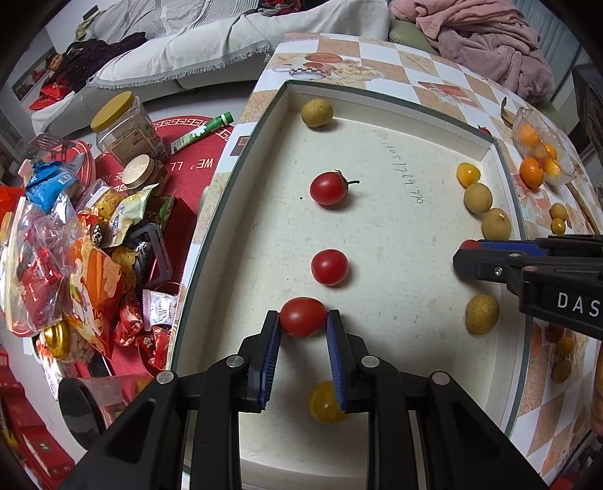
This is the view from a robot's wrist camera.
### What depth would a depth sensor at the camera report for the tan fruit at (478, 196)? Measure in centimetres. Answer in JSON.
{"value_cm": 13.5}

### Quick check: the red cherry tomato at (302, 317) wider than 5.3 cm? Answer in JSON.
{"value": false}

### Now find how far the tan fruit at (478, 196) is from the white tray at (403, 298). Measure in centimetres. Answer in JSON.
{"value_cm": 10.1}

